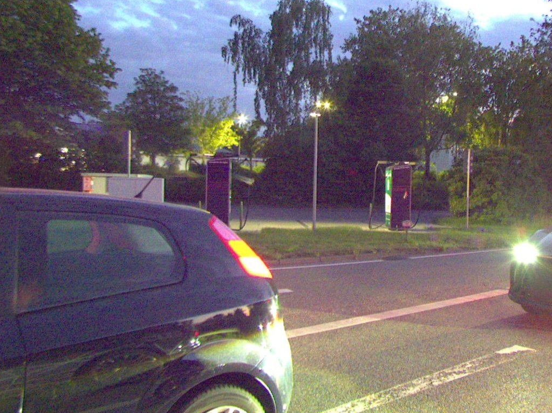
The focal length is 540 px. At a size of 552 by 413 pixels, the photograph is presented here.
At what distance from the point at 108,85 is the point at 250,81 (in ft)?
48.6

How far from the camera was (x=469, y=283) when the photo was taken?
8.77 meters

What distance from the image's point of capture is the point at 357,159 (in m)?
36.4

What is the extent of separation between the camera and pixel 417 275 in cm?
968

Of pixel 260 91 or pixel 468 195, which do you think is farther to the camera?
pixel 260 91

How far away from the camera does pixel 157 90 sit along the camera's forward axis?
46.0 metres

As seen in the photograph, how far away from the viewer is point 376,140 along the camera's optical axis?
37.5 metres

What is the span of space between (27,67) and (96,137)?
12.6 meters

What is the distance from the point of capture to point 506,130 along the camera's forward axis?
5322 cm

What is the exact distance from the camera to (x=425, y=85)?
43835 millimetres

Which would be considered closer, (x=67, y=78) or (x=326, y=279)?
(x=326, y=279)

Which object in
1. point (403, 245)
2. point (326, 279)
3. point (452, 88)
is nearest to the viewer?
point (326, 279)

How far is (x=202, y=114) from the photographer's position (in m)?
75.3

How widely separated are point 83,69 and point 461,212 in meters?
16.9

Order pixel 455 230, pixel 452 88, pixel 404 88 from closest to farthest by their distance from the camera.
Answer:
1. pixel 455 230
2. pixel 404 88
3. pixel 452 88

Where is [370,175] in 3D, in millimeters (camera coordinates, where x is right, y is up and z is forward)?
(6469, 1997, 35870)

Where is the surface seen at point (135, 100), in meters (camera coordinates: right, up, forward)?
(-11.71, 8.61, 46.37)

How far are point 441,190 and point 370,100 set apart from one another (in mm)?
9307

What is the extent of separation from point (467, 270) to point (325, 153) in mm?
25354

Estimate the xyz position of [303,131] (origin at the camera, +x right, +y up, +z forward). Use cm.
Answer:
(179, 458, 3360)

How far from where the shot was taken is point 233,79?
35064 millimetres

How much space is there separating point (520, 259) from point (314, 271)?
4.56 metres
